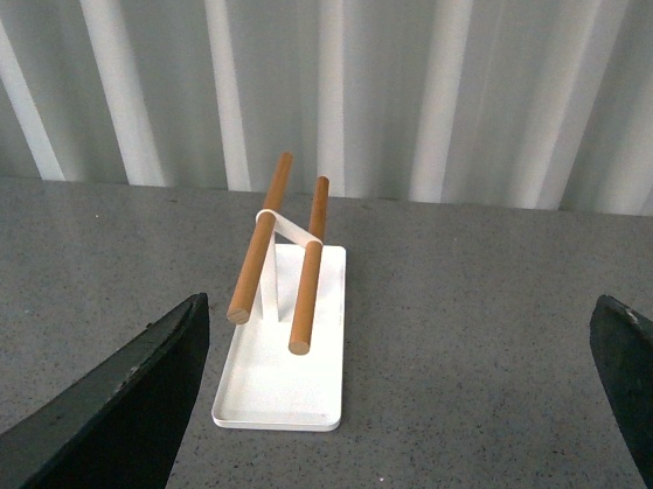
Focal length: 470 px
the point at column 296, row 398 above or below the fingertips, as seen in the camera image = below
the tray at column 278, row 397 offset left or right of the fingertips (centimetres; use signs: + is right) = -7.4
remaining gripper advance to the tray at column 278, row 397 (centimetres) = 19.5
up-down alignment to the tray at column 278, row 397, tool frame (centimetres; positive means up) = -27.0
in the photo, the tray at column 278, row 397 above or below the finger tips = below
